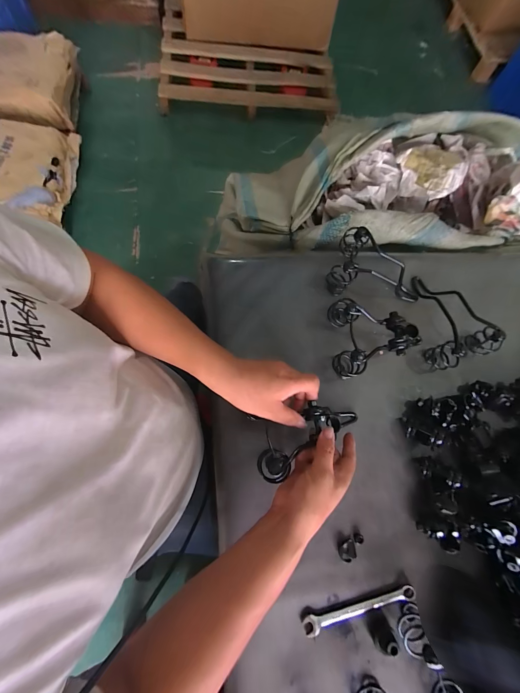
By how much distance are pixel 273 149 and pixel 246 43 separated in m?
0.613

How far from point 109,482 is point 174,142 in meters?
1.818

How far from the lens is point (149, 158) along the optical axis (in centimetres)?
147.3

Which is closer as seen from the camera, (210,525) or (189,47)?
(210,525)

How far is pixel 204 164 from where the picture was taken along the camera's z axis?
151.8cm

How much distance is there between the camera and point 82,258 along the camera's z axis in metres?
0.317

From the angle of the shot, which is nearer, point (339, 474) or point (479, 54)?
point (339, 474)

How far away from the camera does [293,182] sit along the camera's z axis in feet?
2.253

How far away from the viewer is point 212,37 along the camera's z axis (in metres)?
1.540

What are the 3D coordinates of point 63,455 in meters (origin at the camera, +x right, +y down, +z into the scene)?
(-0.149, 0.083, 0.210)

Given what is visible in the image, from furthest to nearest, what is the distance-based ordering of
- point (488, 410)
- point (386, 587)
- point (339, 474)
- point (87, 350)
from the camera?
1. point (488, 410)
2. point (386, 587)
3. point (339, 474)
4. point (87, 350)

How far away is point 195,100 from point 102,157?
58.7 centimetres

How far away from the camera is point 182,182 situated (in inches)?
58.74

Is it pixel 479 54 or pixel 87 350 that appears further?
pixel 479 54

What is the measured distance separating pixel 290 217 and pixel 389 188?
23.1 cm

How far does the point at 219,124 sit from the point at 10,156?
1.039 meters

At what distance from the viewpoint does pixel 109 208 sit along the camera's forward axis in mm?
1364

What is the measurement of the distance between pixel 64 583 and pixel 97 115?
2002mm

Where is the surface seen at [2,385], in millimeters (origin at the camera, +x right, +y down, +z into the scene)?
(-166, 25, 179)

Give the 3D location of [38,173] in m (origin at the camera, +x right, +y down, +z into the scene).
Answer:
(-0.880, -0.688, 1.104)

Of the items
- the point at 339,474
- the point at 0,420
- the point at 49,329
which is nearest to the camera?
the point at 0,420

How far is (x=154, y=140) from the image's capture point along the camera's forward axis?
4.920 ft

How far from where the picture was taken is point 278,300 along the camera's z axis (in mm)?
512
